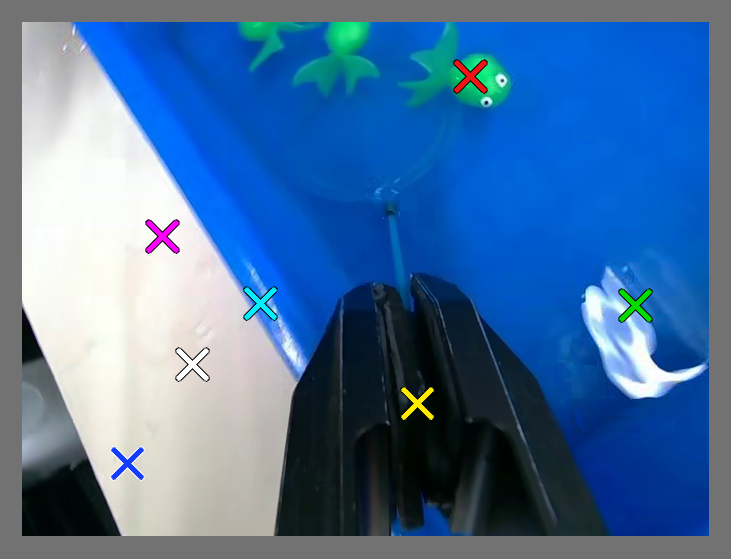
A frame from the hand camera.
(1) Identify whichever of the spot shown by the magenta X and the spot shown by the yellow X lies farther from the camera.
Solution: The spot shown by the magenta X
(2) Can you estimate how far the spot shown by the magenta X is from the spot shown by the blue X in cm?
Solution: About 11.0 centimeters
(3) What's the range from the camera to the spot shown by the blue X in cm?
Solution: About 19.8 centimeters
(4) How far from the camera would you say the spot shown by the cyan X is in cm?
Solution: About 9.9 centimeters
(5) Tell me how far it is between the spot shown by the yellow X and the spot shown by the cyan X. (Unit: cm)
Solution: About 5.2 centimeters
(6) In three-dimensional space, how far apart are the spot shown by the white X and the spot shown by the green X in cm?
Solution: About 18.0 centimeters
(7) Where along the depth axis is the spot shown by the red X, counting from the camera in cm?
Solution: About 14.1 centimeters
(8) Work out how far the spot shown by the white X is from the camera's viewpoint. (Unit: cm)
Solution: About 19.3 centimeters
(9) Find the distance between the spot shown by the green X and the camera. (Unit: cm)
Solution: About 13.5 centimeters
